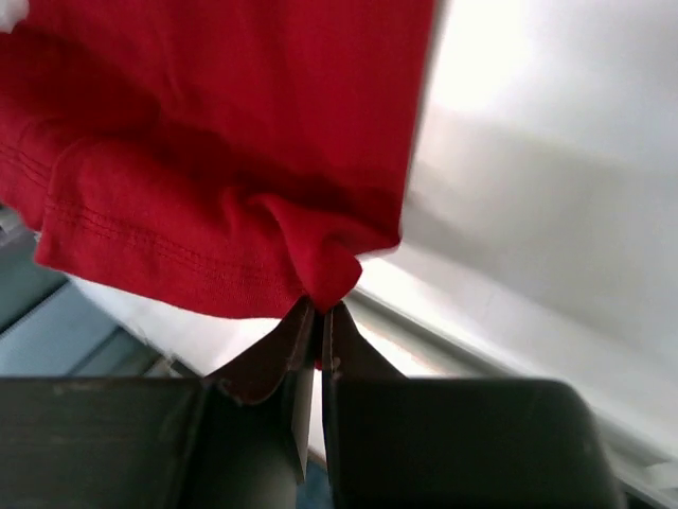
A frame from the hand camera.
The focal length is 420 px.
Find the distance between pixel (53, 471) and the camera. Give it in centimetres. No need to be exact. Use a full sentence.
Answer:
The estimated depth of pixel (53, 471) from the camera is 3 cm.
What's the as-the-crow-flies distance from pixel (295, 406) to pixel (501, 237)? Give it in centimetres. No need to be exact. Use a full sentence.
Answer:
The estimated distance from pixel (501, 237) to pixel (295, 406) is 12 cm.
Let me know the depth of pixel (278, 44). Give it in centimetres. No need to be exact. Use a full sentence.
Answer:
From where the picture was taken, pixel (278, 44) is about 14 cm away.
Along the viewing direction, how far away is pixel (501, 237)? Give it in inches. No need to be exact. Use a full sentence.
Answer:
The camera is separated from pixel (501, 237) by 7 in.
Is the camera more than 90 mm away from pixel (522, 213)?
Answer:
yes
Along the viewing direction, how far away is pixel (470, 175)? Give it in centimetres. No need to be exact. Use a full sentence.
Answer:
The depth of pixel (470, 175) is 15 cm.
